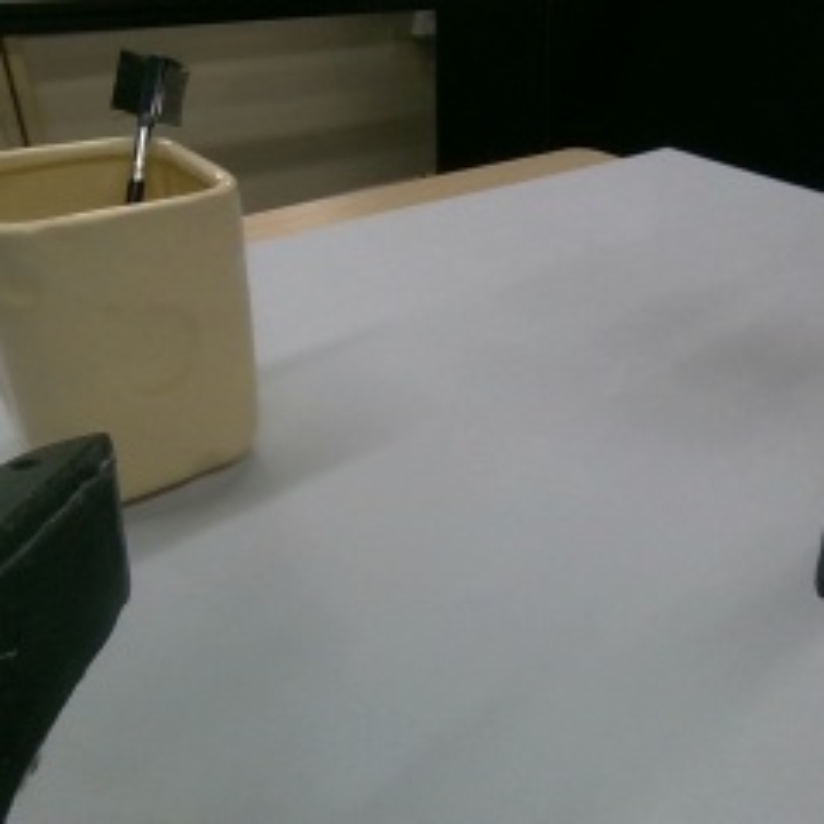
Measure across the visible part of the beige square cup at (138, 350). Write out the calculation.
Real size ~ 12.9 cm
Endpoints: (72, 144), (181, 481)
Size in pixels = sqrt((181 - 72)**2 + (481 - 144)**2) = 354 px
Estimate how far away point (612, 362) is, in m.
0.368
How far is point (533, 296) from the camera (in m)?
0.427
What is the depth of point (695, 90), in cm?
119.1
